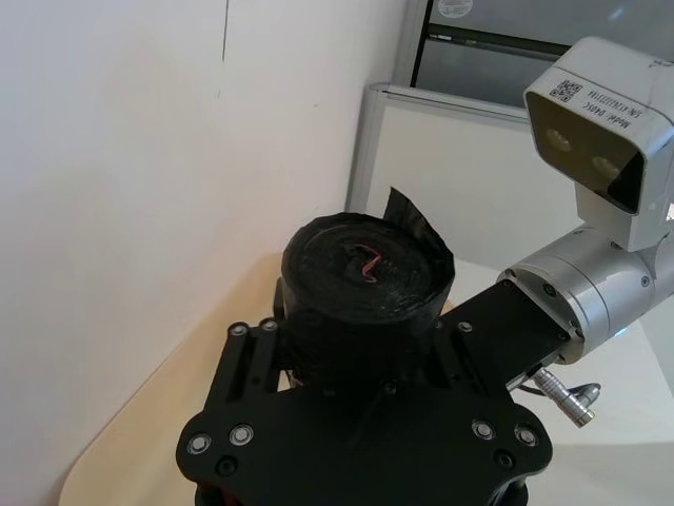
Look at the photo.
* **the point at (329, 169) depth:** 70.9 centimetres
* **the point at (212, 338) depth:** 41.1 centimetres
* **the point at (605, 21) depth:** 87.4 centimetres
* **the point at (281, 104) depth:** 43.1 centimetres
